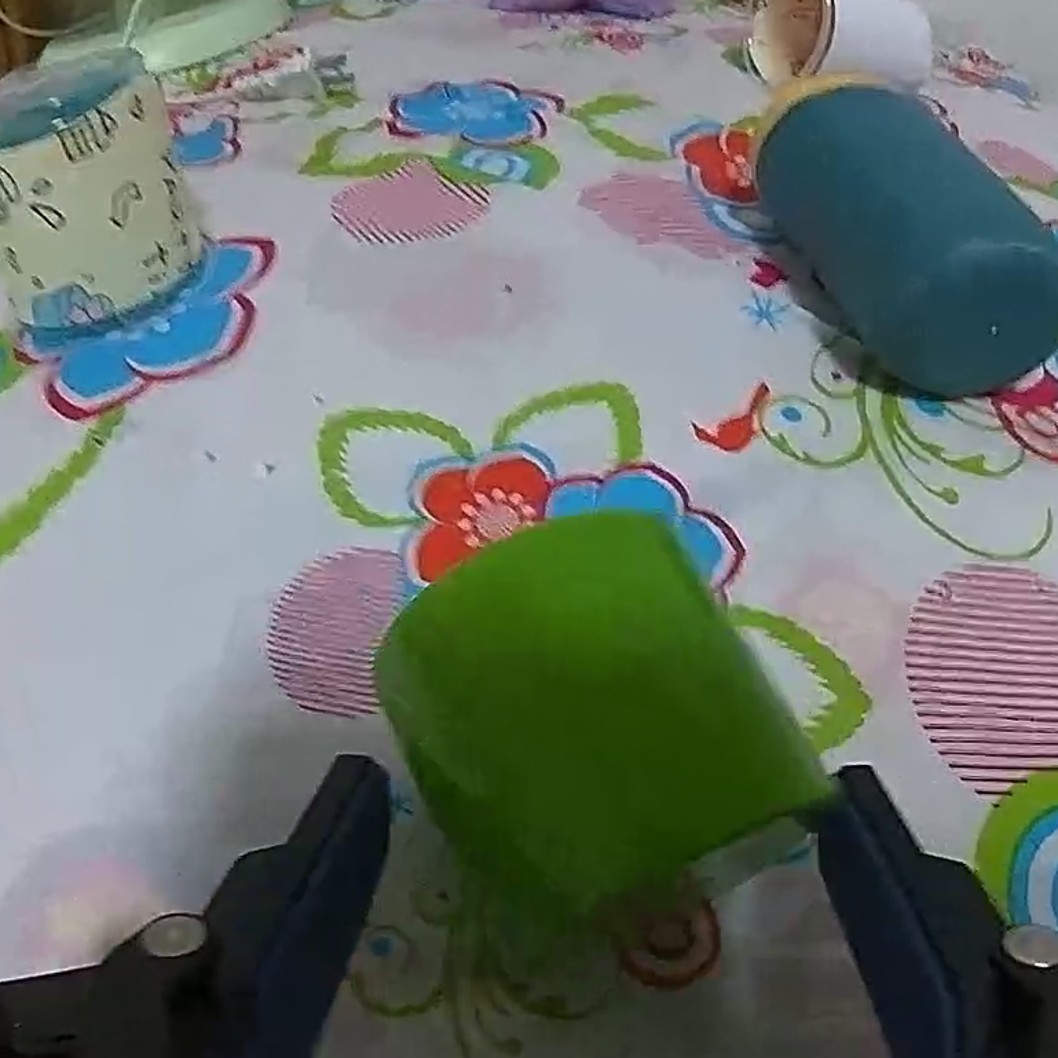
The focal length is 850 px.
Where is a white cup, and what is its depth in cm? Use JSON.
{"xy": [844, 25], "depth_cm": 32.8}
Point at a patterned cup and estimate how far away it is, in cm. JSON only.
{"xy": [87, 197], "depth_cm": 18.1}
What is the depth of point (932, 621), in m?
0.167
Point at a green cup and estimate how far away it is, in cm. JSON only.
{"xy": [589, 706], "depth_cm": 9.9}
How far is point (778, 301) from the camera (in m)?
0.239
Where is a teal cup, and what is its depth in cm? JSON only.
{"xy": [919, 238], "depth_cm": 18.5}
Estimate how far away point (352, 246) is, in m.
0.244
